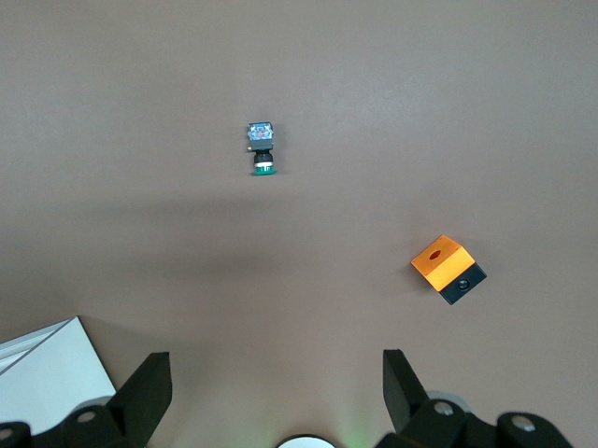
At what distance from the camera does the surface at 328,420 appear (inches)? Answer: Roughly 27.0 inches.
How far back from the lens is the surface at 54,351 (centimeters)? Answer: Roughly 55.2 centimeters from the viewpoint.
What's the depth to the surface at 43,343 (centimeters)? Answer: Maybe 53.8 centimeters.
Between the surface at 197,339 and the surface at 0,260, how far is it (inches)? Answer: Roughly 14.1 inches in a straight line.
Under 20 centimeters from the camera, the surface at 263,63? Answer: No.
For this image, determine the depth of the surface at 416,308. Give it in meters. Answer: The depth is 0.633 meters.
